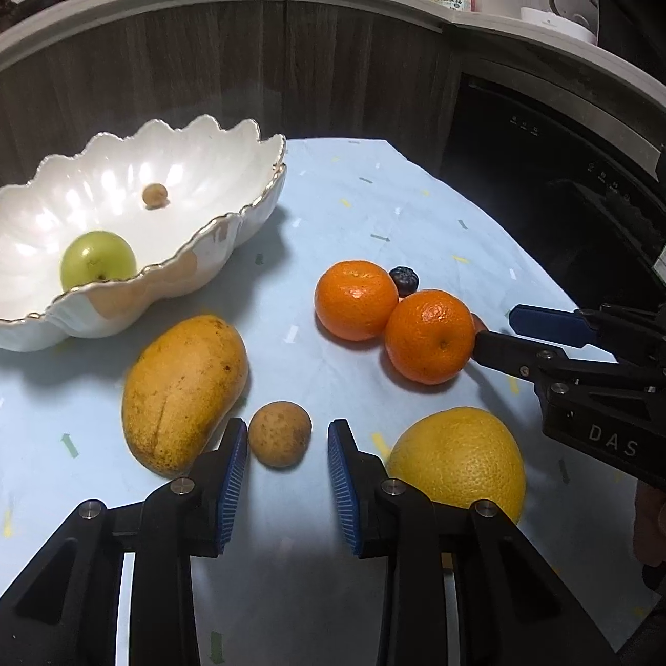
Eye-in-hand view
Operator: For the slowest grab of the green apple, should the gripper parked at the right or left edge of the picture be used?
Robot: Right
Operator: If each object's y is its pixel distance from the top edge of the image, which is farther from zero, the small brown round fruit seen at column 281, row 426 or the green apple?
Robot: The small brown round fruit
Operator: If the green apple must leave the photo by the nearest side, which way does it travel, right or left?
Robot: Left
